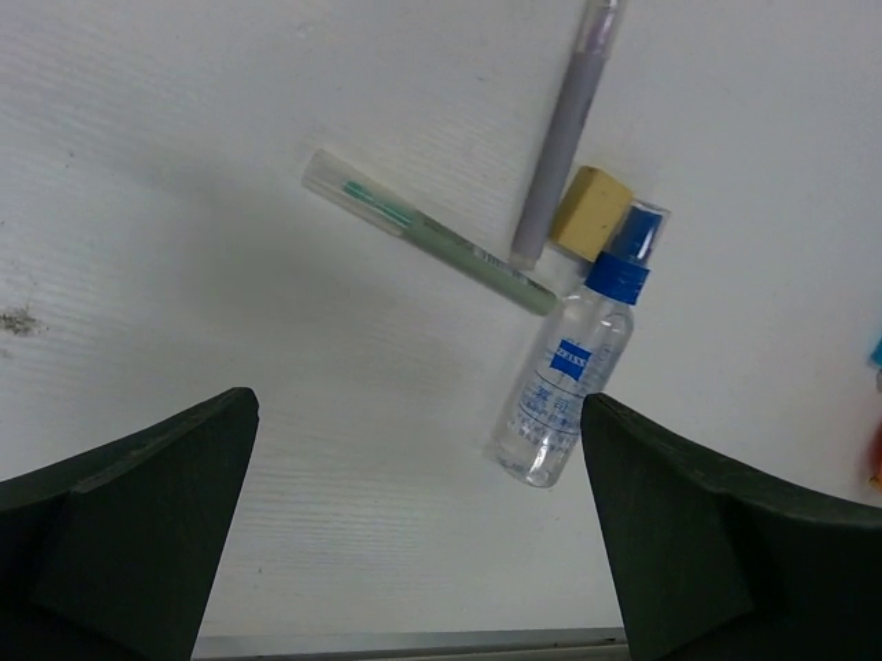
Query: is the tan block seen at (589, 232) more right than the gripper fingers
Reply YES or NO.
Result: YES
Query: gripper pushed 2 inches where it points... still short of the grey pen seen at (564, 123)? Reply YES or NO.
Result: YES
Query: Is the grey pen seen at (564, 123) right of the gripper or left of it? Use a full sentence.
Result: For alignment with the grey pen seen at (564, 123), the direction of travel is right.
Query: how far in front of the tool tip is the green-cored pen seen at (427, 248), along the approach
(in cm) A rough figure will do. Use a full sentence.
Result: The gripper's remaining advance to be level with the green-cored pen seen at (427, 248) is 7 centimetres.
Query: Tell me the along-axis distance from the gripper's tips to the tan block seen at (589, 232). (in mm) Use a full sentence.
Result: To be level with the tan block seen at (589, 232), the gripper must still advance 88 millimetres.
